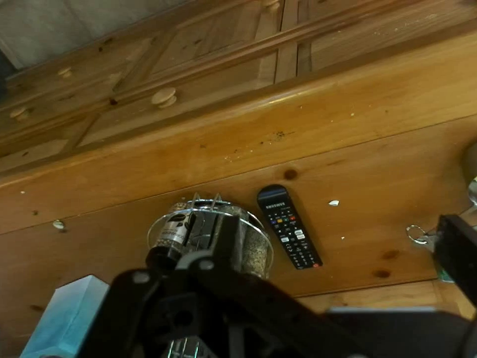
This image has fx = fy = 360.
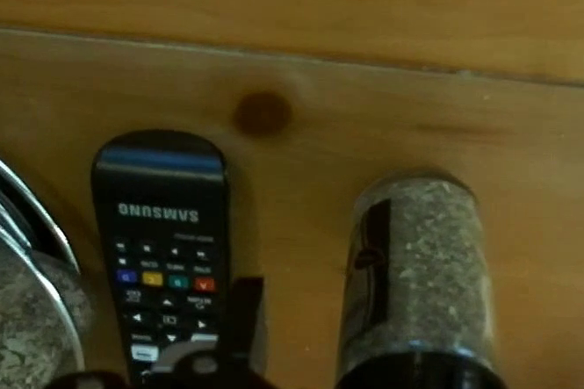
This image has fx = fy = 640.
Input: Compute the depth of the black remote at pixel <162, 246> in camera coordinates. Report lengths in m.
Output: 0.21 meters.
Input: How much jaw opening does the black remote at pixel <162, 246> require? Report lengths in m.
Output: 0.04 meters.
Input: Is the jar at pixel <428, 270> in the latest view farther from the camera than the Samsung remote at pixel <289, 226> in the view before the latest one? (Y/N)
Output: N.
